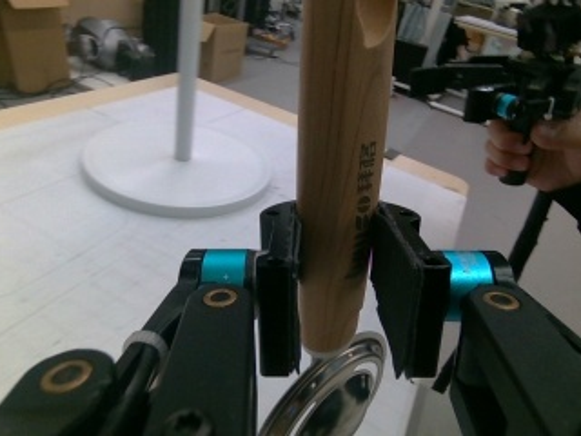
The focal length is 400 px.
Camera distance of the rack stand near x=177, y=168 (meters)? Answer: 0.439 m
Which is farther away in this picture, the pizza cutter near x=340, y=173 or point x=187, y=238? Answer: point x=187, y=238
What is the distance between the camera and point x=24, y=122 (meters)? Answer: 0.479 m
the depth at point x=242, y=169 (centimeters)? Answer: 46.2 cm
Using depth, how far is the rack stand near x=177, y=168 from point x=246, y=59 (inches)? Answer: 129.4 in
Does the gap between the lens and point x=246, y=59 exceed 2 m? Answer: yes
